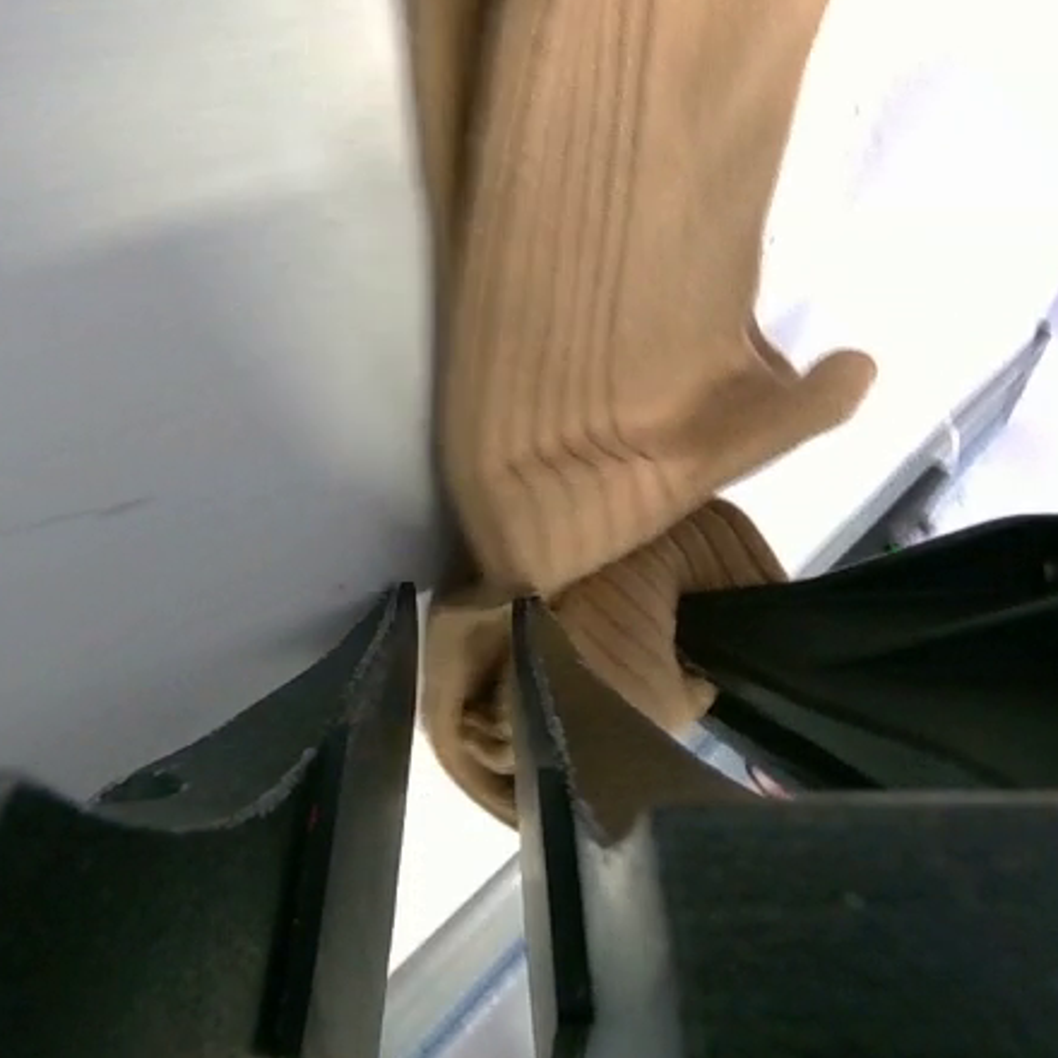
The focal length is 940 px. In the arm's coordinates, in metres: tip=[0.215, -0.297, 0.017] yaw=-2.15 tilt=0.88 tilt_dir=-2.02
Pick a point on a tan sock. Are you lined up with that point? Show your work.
Tan sock: at (607, 128)
Spot straight below the gripper: (417, 582)
Offset right in the picture ≈ 0.031 m
Offset up in the picture ≈ 0.067 m
Picture right, in the arm's axes = (cos(yaw), sin(yaw)) = (cos(-2.15), sin(-2.15)) = (-0.547, -0.837)
Picture up, in the arm's axes = (-sin(yaw), cos(yaw)) = (0.837, -0.547)
Move = offset right · picture right + offset up · picture up = 0.031 · (-0.547, -0.837) + 0.067 · (0.837, -0.547) = (0.039, -0.063) m
Goal = tip + move = (0.215, -0.297) + (0.039, -0.063) = (0.254, -0.360) m
Distance to move = √(0.039² + (-0.063)²) = 0.074 m
Lined up (within 0.02 m)? 0.074 ≥ 0.02, so no
